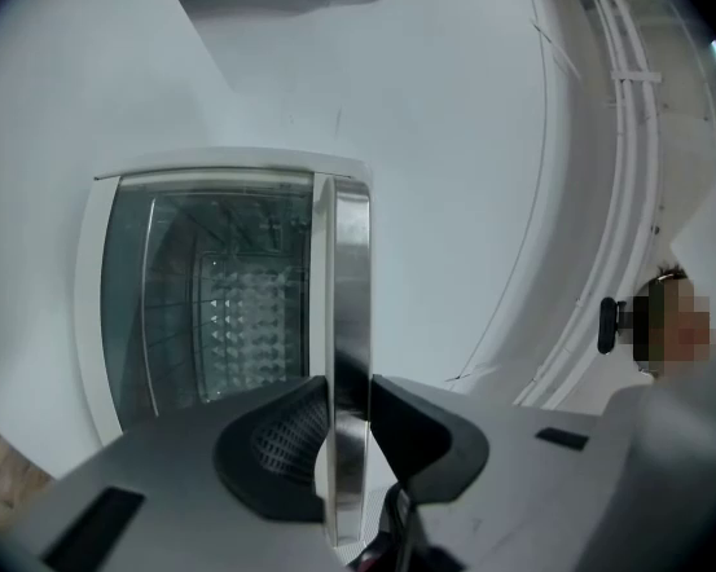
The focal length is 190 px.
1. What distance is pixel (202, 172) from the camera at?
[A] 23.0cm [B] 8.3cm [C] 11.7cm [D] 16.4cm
C
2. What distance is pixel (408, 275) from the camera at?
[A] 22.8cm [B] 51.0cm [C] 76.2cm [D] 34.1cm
C
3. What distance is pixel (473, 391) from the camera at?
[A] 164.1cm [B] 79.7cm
A
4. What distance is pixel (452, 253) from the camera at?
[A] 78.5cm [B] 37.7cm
A
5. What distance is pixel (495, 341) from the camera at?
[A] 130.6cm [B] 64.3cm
A
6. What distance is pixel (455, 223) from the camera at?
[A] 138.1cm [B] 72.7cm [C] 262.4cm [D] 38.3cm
B
